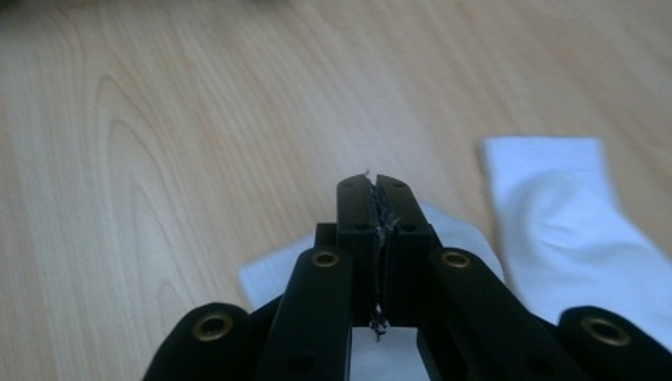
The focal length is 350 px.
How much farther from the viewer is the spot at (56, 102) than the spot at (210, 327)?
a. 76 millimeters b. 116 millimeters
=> b
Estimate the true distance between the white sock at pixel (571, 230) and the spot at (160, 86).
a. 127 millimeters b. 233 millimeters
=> b
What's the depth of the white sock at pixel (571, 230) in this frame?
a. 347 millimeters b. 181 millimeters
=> b
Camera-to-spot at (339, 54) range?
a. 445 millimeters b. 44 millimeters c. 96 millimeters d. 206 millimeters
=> d
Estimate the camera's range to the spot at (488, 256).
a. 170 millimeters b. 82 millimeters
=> a
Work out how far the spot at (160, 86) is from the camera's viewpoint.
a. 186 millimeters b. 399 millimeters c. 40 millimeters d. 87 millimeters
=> a
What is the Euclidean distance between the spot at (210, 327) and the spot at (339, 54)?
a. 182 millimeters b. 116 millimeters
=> a
